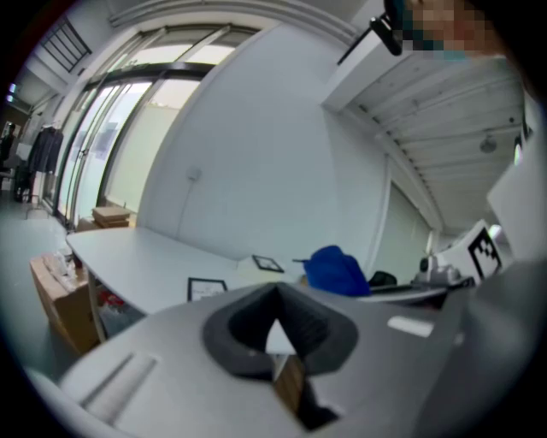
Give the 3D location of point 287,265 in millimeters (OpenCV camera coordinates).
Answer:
(108, 379, 1011)

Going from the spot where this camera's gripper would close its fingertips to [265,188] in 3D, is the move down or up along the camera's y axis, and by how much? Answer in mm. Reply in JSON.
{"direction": "up", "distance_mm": 283}

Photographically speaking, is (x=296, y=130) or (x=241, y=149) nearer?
(x=241, y=149)

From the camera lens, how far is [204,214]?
0.855 m

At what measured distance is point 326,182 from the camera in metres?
1.083

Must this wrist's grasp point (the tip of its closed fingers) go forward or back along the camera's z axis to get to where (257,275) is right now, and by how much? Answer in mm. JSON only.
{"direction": "forward", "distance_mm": 504}

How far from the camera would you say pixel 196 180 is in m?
0.829

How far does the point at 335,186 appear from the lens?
111.0cm

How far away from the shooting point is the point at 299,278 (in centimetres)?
103.5

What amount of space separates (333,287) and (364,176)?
1.544 metres

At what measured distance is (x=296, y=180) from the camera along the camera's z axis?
3.311 ft

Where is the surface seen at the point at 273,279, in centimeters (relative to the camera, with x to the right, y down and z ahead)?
(-0.2, 30.1, 60.7)

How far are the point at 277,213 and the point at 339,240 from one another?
0.672m

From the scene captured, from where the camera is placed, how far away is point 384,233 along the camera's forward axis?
1.408m

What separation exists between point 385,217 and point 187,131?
2206 mm

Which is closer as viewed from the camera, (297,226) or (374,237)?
(297,226)

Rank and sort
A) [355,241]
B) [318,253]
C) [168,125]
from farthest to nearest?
[355,241] → [168,125] → [318,253]

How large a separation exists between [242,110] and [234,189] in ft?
2.251

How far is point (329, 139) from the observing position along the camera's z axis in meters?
1.078

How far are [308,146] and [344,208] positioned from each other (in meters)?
0.660

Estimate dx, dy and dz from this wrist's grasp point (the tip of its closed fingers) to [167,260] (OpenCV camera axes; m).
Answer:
(-0.515, 0.143, 0.381)

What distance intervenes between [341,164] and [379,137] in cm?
81.3

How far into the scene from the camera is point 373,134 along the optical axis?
117.1cm

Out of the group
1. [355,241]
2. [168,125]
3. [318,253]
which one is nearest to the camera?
[318,253]

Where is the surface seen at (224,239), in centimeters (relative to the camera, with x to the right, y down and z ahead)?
(-36.1, 14.5, 89.1)

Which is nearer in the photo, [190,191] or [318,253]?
[318,253]

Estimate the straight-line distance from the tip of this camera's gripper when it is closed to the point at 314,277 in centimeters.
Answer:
4.4
